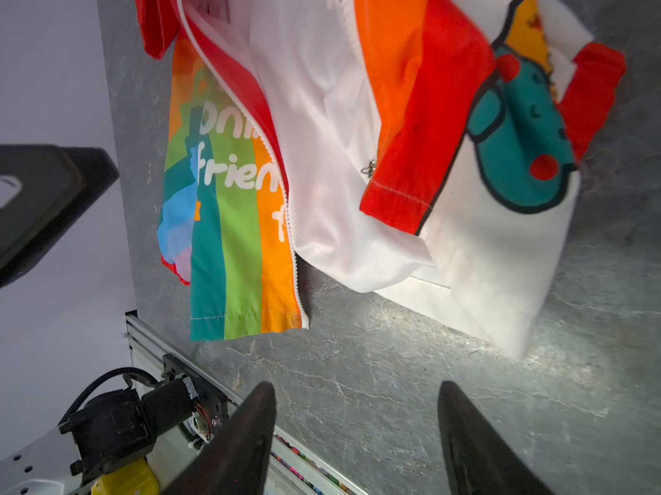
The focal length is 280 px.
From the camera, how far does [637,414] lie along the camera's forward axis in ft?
0.429

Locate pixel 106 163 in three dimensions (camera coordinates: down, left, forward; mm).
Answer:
(-40, 110, 148)

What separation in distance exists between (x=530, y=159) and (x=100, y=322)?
0.821m

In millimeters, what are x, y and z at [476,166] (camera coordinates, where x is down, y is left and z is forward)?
(-33, -63, 112)

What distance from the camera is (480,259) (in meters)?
0.121

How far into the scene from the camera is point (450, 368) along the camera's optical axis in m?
0.194

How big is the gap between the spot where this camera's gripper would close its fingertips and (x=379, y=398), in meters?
0.167

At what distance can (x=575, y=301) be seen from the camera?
14.1cm

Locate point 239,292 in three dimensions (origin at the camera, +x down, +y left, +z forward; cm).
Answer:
(3.9, 8.3, 27.1)

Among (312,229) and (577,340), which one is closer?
(577,340)

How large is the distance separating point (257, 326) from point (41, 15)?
688 mm

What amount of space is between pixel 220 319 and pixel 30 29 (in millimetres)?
651

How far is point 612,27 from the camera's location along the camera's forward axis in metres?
0.115

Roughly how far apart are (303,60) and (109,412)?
46.7 cm

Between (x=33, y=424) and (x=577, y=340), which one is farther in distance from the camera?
(x=33, y=424)

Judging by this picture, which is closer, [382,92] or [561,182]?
[561,182]

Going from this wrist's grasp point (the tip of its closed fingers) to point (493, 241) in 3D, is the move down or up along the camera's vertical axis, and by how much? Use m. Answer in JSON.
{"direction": "up", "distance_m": 0.050}

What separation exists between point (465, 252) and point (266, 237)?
0.185m

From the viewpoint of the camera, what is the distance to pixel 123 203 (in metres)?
0.599

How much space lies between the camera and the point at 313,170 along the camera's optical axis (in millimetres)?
233

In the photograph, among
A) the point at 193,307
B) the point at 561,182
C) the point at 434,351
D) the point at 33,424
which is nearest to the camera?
the point at 561,182

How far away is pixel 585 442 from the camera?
5.82 inches

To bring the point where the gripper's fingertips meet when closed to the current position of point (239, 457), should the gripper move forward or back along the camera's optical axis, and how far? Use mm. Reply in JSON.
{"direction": "back", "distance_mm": 23}

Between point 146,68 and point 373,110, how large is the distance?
438mm

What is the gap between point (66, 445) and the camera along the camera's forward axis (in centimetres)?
36.7

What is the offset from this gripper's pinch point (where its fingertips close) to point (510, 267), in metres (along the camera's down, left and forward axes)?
(-0.040, -0.068, 0.016)

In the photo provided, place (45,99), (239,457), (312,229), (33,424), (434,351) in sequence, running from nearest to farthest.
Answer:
(239,457), (434,351), (312,229), (45,99), (33,424)
